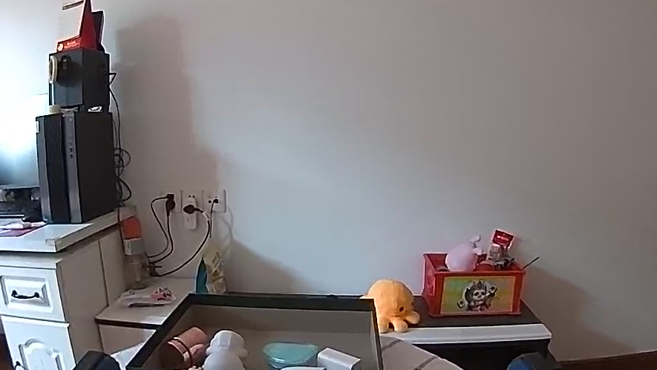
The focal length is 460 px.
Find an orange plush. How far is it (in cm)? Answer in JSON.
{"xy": [390, 296], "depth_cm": 139.1}
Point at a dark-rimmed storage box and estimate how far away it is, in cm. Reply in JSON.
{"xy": [341, 323], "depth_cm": 66.5}
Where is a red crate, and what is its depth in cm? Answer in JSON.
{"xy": [485, 290], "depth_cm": 144.1}
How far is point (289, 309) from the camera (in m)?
0.669
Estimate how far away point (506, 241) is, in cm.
160.3
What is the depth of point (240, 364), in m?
0.520
